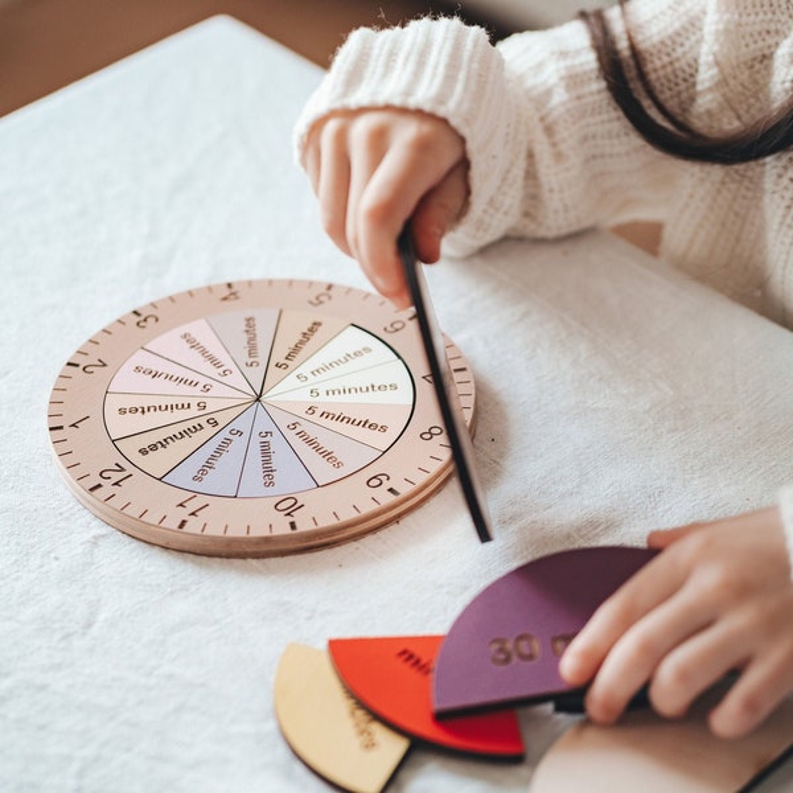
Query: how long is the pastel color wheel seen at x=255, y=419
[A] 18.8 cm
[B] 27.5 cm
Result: A
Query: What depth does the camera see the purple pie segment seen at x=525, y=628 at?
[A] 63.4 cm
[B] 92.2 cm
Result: A
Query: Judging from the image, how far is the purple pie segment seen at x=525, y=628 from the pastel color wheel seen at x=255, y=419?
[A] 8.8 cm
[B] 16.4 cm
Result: B
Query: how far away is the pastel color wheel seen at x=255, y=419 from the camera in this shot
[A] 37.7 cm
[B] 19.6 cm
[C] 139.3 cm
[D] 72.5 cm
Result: D
